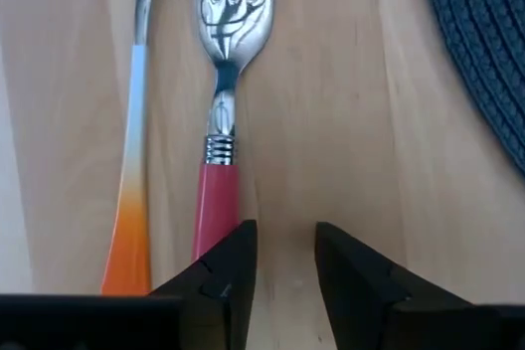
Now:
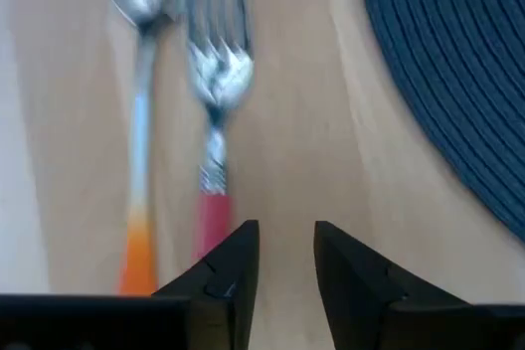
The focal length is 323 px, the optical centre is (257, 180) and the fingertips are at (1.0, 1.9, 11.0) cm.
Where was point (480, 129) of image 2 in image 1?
out of view
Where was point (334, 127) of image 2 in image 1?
[365, 97]
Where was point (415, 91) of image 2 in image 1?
[469, 58]
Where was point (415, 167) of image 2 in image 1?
[459, 147]
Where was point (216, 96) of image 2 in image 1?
[225, 50]
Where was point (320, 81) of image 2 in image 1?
[353, 36]
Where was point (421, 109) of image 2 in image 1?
[474, 78]
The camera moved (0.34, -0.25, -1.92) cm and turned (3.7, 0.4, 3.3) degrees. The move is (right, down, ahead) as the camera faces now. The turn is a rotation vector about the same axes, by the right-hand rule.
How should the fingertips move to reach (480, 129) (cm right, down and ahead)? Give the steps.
Match in image 1: out of view, so can't triangulate
Depth by eye ≈ 11.9 cm
Right of the camera = (x − centre x) × depth ÷ focal length = (480 − 257) × 11.9 ÷ 323 = 8.2 cm
Down from the camera = (y − centre y) × depth ÷ focal length = (129 − 180) × 11.9 ÷ 323 = -1.9 cm
From the fingertips = (right, down, depth) − fingertips = (8.2, -1.9, 11.9) − (1.0, 1.9, 11.0) = (7.2, -3.8, 0.9) cm
Between the fingers? no
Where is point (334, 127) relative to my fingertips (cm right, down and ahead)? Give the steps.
Match in image 1: (365, 97)
Lens distortion: small
Without the rotation = (365, 97) rotated by (-3.7, -0.4, -3.3) degrees = (357, 113)
Shift in x = 357 − 334 = 23 px
Pixels from centre = 357 − 257 = 100 px
Depth = (focal length × move right − pixels from centre × move ahead) ÷ shift = (323 × 0.34 − 100 × (-1.92)) ÷ 23 = (109.82 − (-192)) ÷ 23 = 301.82 ÷ 23 = 13.1 cm
Right of the camera = (x − centre x) × depth ÷ focal length = (334 − 257) × 13.1 ÷ 323 = 3.1 cm
Down from the camera = (y − centre y) × depth ÷ focal length = (127 − 180) × 13.1 ÷ 323 = -2.1 cm
From the fingertips = (right, down, depth) − fingertips = (3.1, -2.1, 13.1) − (1.0, 1.9, 11.0) = (2.1, -4.0, 2.1) cm
Between the fingers? no
